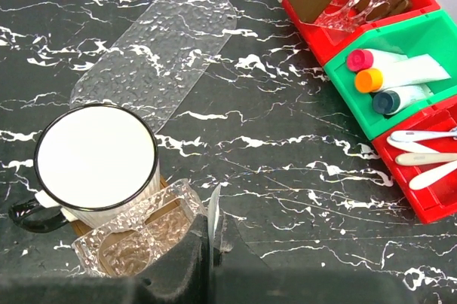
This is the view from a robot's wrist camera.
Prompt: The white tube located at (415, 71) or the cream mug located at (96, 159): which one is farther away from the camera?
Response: The white tube is more distant.

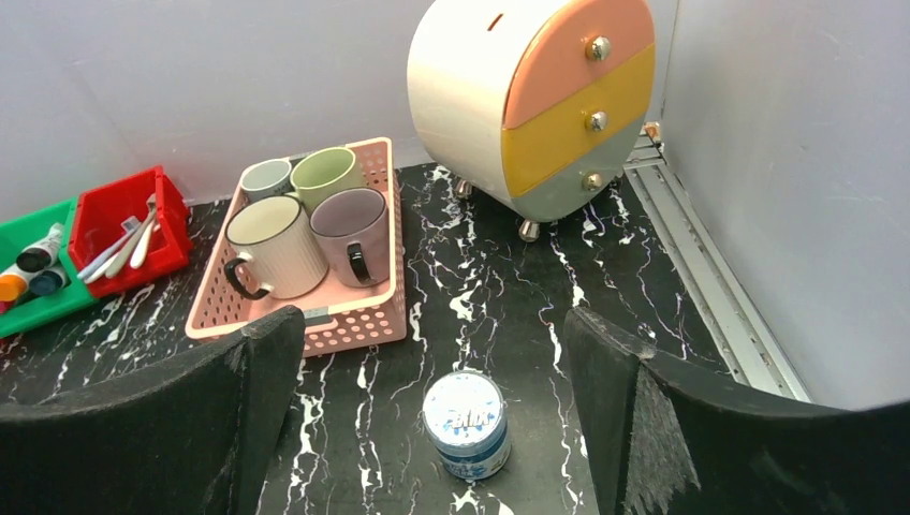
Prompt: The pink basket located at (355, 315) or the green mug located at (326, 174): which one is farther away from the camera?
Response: The green mug is more distant.

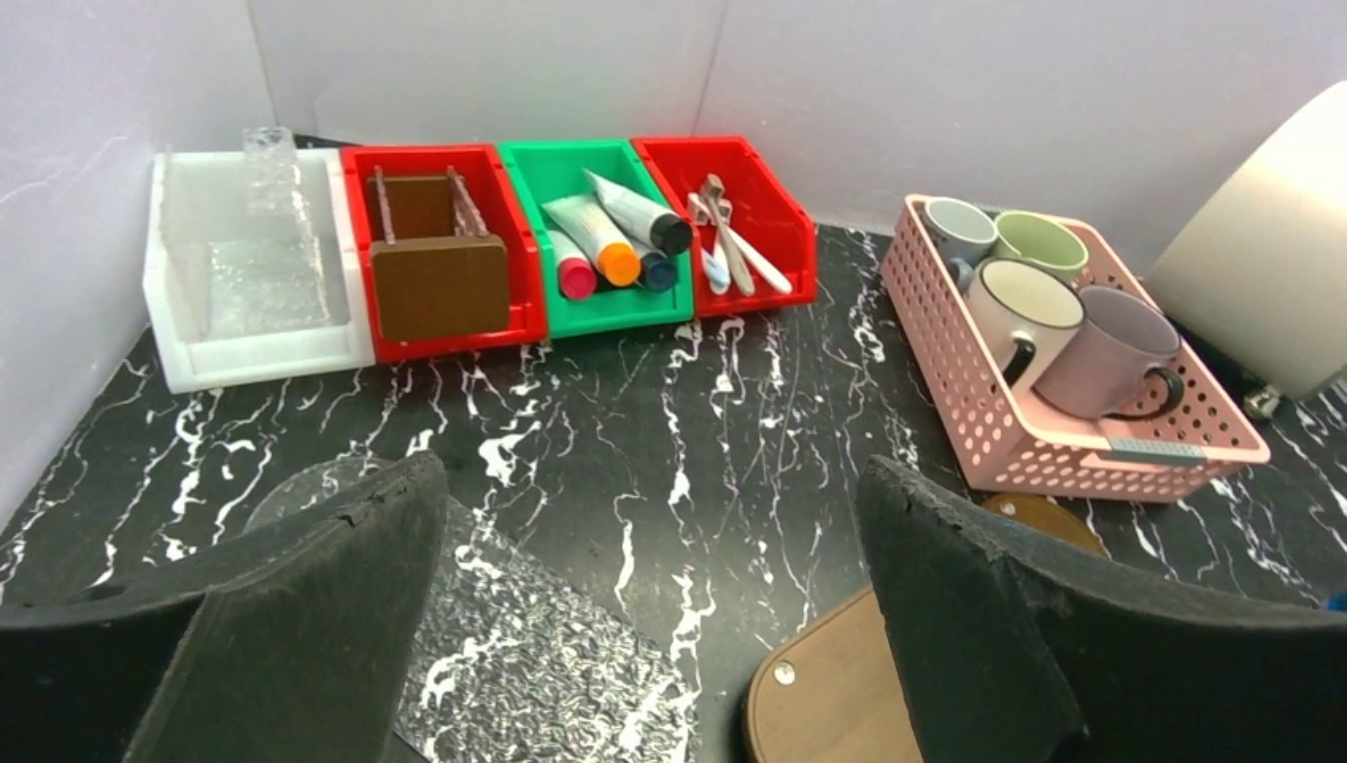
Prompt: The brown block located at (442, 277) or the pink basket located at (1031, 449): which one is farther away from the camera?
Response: The pink basket is more distant.

